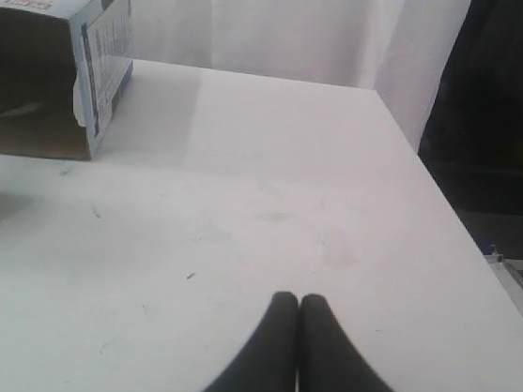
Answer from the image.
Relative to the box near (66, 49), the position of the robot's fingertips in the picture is lower.
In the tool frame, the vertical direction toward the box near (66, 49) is up.
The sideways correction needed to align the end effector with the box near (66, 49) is 7.3 in left.
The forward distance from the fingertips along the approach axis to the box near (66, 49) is 11.8 in.
